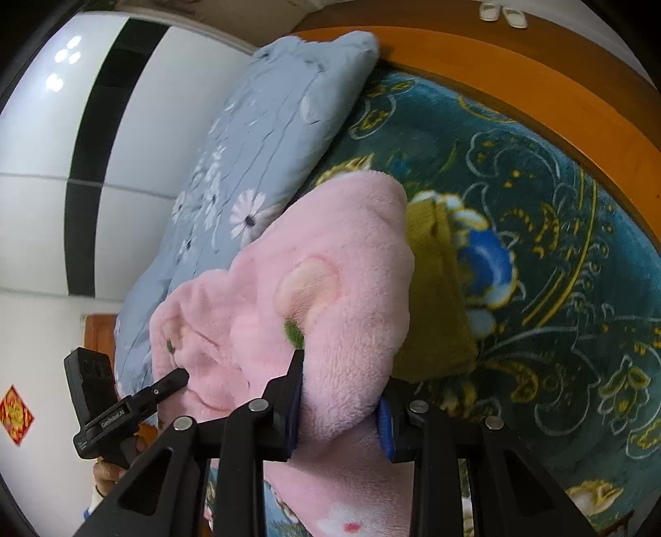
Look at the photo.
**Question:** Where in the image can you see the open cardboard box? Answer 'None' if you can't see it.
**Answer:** None

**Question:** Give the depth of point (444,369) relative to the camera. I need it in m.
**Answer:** Looks like 0.235 metres.

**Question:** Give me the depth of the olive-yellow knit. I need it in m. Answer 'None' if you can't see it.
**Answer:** I'd say 0.241 metres.

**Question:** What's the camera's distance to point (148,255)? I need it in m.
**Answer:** Depth: 1.373 metres.

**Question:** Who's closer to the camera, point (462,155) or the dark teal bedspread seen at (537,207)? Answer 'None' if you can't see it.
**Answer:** Should be the dark teal bedspread seen at (537,207).

